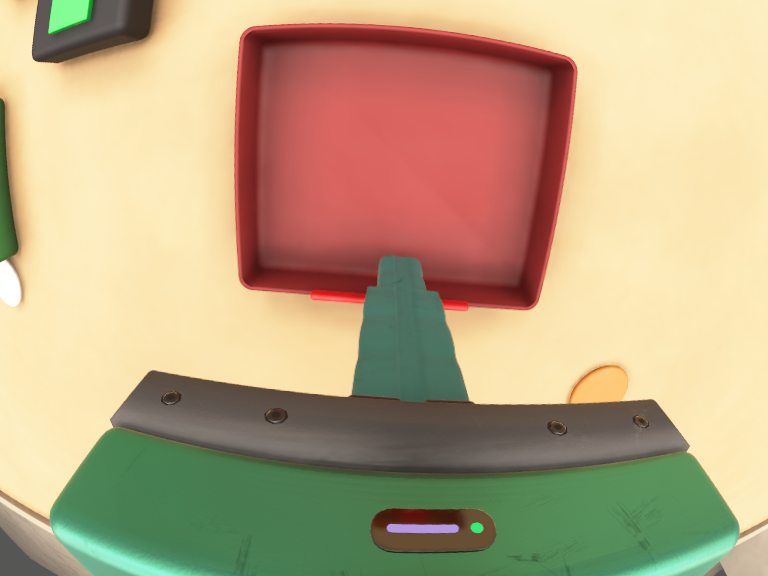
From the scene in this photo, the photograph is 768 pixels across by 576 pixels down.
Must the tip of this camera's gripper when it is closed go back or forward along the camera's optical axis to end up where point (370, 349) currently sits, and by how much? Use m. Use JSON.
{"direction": "back", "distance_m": 0.092}

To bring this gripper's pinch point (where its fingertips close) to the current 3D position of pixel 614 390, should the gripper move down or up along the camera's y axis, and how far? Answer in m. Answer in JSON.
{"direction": "down", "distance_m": 0.096}

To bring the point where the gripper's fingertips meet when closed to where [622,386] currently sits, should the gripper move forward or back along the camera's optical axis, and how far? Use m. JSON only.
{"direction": "forward", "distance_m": 0.072}

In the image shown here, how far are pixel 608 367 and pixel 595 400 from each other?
35 mm

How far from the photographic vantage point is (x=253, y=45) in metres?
0.17

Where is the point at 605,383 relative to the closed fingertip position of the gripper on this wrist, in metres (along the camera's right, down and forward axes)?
(0.181, 0.088, 0.070)

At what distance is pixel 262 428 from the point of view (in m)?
0.07

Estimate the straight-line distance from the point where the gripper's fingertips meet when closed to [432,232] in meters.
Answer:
0.04

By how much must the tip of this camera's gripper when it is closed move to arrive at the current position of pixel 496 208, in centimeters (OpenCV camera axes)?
(6.2, -4.3, 1.5)

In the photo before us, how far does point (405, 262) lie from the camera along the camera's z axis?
19.4cm

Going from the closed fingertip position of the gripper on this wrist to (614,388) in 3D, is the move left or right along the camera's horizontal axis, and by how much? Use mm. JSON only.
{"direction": "right", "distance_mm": 193}

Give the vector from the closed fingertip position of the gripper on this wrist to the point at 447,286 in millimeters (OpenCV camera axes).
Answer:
(32, 5, 28)

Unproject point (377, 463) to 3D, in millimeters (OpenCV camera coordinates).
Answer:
(-1, 31, 62)

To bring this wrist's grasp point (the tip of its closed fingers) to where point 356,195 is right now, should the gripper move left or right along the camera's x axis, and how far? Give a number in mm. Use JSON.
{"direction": "left", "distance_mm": 24}

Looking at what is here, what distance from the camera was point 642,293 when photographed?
250 millimetres

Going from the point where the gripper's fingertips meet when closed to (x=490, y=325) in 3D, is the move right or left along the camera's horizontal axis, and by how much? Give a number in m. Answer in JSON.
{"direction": "right", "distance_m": 0.068}

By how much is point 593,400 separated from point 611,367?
0.04 meters

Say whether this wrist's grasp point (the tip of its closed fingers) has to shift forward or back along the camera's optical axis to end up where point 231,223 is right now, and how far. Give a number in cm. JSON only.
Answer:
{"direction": "forward", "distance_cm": 2.6}

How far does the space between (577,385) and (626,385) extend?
53 mm

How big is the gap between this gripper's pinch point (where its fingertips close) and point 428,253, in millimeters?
38
